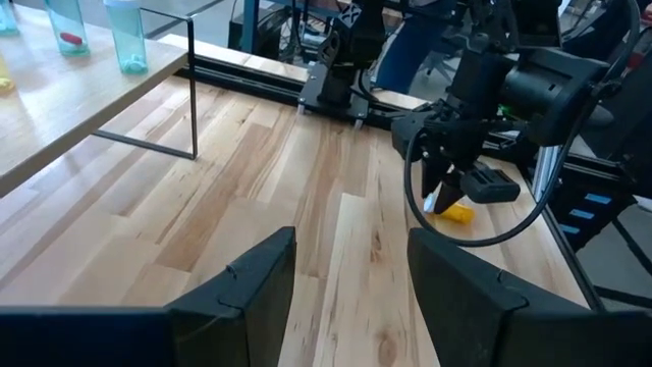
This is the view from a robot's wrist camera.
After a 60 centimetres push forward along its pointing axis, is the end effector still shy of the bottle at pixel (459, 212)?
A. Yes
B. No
B. No
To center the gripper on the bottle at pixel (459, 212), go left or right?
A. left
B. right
B. right
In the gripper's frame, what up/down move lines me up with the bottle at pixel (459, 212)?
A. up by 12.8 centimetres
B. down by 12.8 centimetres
B. down by 12.8 centimetres
